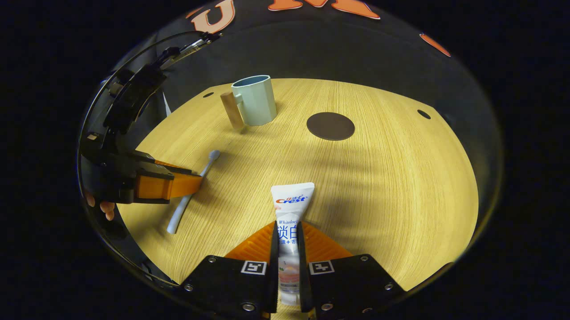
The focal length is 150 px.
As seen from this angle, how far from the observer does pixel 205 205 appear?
178 mm

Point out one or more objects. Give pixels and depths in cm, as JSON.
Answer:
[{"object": "toothpaste", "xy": [289, 209], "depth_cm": 14.2}]

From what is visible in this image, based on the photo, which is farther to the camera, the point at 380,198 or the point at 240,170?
the point at 240,170

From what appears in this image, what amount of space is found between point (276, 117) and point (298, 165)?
0.503 ft

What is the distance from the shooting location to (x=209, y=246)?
0.139 metres

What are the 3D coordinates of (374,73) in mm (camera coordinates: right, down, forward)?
(312, -370, 328)

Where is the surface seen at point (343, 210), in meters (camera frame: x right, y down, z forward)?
(0.070, 0.062, 0.156)

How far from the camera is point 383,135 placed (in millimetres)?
230

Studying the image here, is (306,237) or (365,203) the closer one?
(306,237)

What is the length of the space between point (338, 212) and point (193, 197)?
21.5 cm

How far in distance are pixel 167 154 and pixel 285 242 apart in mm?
361

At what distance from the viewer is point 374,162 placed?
0.636ft

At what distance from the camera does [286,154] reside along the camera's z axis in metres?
0.222

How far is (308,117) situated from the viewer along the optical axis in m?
0.282

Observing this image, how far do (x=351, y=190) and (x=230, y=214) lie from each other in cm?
16.4

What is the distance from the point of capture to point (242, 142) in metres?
0.253

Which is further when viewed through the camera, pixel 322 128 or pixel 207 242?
pixel 322 128

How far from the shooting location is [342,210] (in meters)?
0.156
